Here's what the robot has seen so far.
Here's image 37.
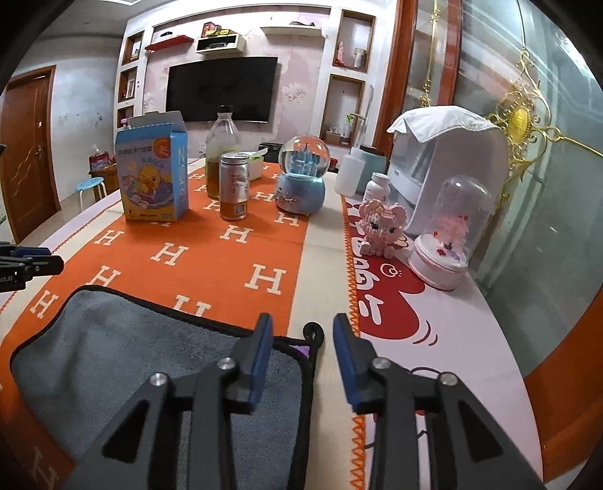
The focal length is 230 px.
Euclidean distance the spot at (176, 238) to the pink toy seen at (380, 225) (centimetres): 32.6
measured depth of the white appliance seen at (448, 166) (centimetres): 33.7
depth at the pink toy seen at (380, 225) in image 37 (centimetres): 34.7
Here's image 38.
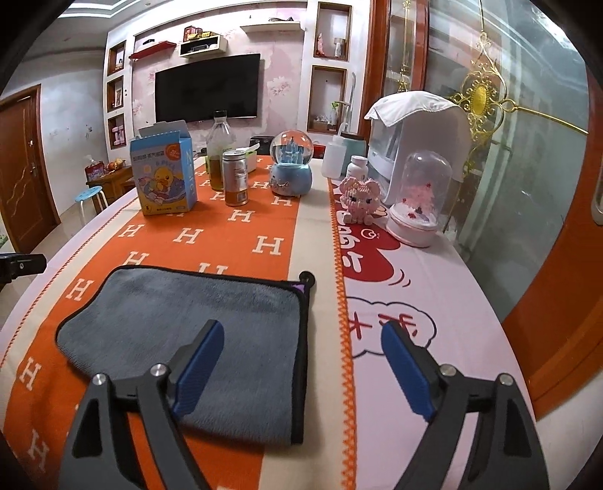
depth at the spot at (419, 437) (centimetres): 14.5
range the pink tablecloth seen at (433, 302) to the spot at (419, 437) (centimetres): 19.6
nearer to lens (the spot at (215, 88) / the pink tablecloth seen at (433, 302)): pink tablecloth seen at (433, 302)
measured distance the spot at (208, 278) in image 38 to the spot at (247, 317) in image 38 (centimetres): 8.5
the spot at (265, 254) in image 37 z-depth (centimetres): 32.8
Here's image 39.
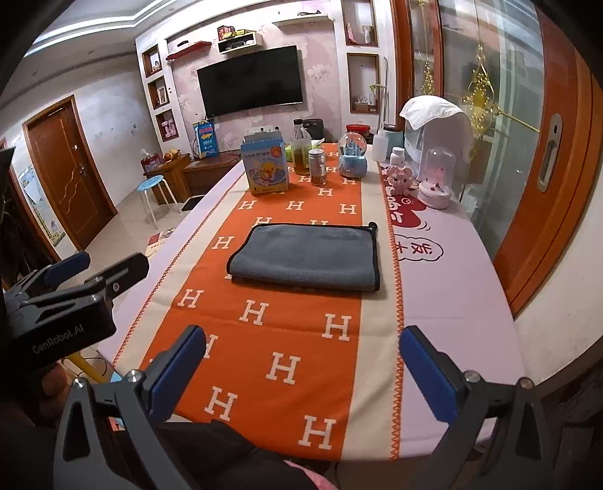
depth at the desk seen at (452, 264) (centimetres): 43.7
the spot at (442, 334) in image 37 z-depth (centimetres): 24.3
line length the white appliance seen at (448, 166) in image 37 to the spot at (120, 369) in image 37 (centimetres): 54.3
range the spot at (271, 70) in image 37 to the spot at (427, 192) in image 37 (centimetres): 190.5
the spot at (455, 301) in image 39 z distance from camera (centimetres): 37.0
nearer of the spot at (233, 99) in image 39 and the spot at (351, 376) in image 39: spot at (351, 376) in image 39
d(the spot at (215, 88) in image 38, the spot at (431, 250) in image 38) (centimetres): 221.7
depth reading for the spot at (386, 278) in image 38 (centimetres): 32.5
